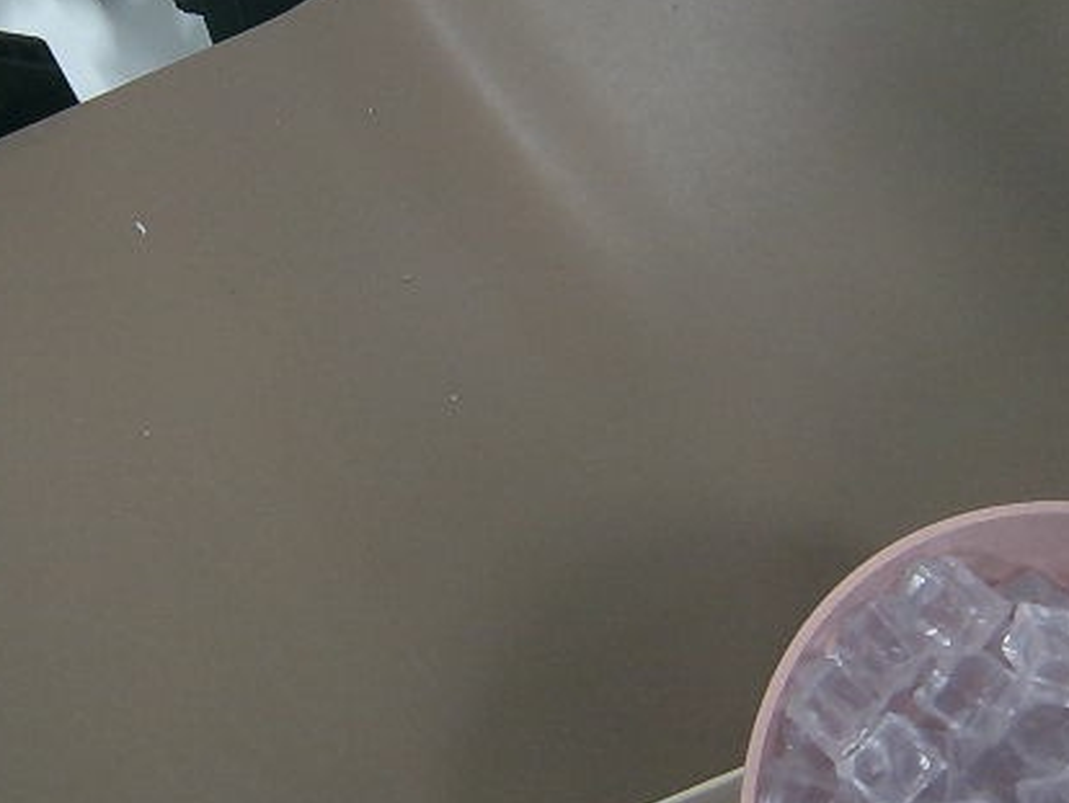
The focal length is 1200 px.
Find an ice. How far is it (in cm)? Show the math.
Location: (894, 760)
Endpoints: (863, 795), (923, 735)
Span in the image = sqrt((923 - 863)^2 + (795 - 735)^2) = 85 px
True span ≈ 2.6 cm
Depth = focal length * true span / span in the image = 1200 * 2.6 / 85 = 36.7 cm
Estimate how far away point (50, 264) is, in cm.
51.7
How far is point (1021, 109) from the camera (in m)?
0.517
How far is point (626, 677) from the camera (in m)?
0.431
